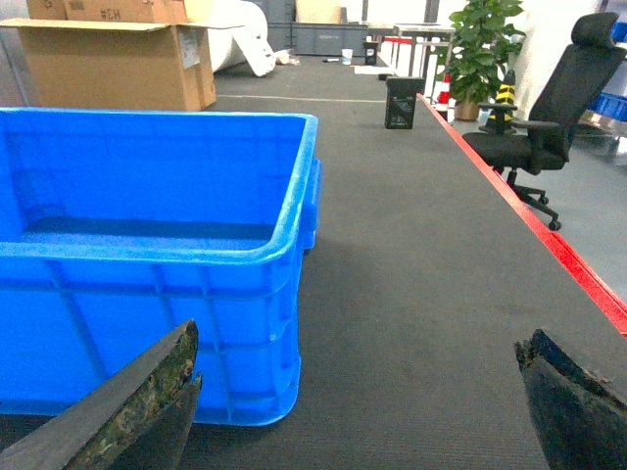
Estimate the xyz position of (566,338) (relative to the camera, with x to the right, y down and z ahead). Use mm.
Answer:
(252, 98, 402)

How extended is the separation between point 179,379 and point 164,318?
18.1cm

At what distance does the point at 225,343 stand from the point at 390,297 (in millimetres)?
243

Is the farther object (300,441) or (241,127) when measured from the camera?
(241,127)

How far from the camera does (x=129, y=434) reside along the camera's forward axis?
2.65 inches

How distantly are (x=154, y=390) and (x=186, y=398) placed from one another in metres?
0.013

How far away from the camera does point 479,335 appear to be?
1.327ft

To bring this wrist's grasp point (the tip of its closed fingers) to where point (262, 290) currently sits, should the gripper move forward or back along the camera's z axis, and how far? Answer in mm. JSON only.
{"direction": "forward", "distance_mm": 137}

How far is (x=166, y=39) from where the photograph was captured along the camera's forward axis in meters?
1.032

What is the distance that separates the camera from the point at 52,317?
0.823 feet

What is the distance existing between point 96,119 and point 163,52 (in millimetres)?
671

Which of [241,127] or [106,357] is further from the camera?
[241,127]

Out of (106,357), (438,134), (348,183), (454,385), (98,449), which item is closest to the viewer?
(98,449)

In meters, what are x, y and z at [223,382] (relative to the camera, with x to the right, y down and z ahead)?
(-0.069, 0.099, 0.279)

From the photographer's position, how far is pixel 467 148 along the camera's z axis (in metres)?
0.966

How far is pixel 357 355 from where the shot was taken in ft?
1.238

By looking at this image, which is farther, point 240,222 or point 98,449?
point 240,222

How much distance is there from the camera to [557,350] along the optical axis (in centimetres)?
8.9

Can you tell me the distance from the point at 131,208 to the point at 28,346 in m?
0.330

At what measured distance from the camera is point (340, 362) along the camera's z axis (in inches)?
14.55

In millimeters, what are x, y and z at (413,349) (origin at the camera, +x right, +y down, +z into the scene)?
(91, 104, 386)

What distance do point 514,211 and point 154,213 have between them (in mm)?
579

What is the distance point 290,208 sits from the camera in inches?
10.69

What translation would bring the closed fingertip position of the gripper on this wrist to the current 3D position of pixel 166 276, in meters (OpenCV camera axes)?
(-0.100, -0.003, 0.129)

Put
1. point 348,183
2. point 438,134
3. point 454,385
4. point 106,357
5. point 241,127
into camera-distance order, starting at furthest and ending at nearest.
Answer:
point 438,134 > point 348,183 > point 241,127 > point 454,385 > point 106,357

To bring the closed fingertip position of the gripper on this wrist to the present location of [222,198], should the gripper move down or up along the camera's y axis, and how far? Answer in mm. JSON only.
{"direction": "up", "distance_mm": 85}

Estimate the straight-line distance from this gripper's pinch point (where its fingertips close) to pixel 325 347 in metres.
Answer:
0.297
